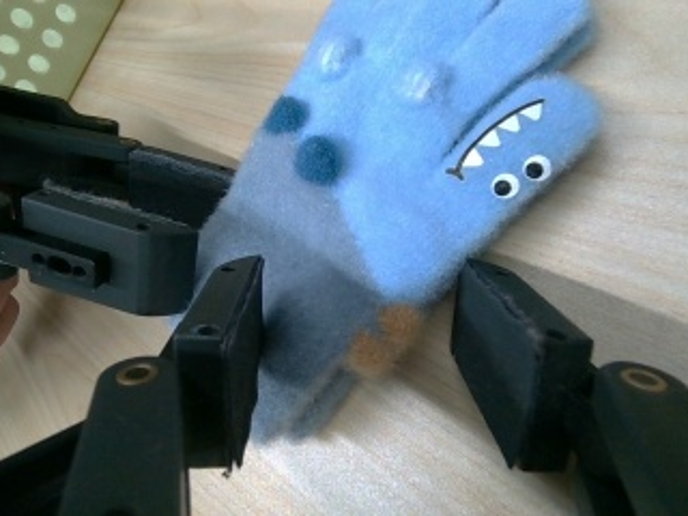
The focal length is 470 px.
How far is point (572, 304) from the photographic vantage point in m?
0.103

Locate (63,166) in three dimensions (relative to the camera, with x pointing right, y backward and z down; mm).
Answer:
(-93, -149, -30)

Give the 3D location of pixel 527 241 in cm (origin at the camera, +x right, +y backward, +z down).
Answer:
(4.2, -11.1, -0.4)

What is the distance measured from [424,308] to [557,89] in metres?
0.056

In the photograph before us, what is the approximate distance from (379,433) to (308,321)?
0.032 meters

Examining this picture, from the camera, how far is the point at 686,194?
3.86 inches

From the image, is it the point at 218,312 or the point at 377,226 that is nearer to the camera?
the point at 218,312

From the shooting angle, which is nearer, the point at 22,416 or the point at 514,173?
the point at 514,173

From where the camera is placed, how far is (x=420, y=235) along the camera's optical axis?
0.110 m

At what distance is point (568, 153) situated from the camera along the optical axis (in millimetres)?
102

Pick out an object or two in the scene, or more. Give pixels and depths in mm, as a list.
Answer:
- glove (418, 162): 112 mm

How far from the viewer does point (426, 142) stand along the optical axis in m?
0.112

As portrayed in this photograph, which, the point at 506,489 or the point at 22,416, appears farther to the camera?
the point at 22,416

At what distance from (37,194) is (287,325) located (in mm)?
67

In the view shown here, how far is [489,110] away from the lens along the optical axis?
10.9cm

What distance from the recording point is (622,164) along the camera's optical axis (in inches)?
4.15

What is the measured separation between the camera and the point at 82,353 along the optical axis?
0.605 ft
